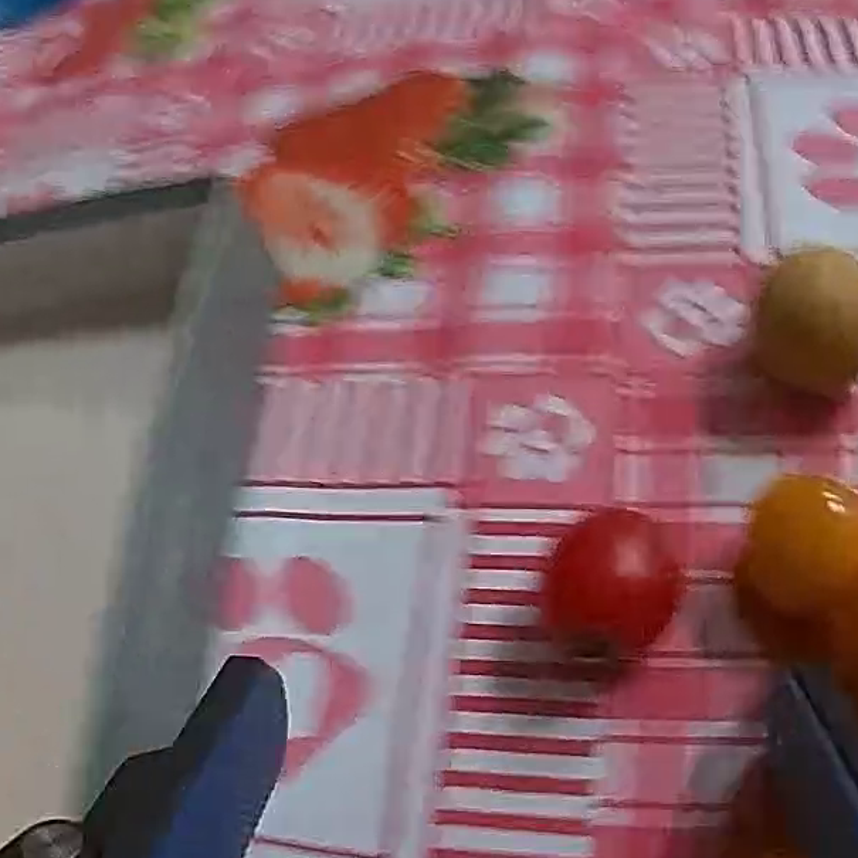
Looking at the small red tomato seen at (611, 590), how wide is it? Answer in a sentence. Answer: The width of the small red tomato seen at (611, 590) is 2.1 cm.
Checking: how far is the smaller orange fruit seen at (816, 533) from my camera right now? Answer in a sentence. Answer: The smaller orange fruit seen at (816, 533) appears at a camera distance of 12.5 cm.
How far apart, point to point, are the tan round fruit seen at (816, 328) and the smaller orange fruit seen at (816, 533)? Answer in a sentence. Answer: The 3D distance between the tan round fruit seen at (816, 328) and the smaller orange fruit seen at (816, 533) comes to 3.8 cm.
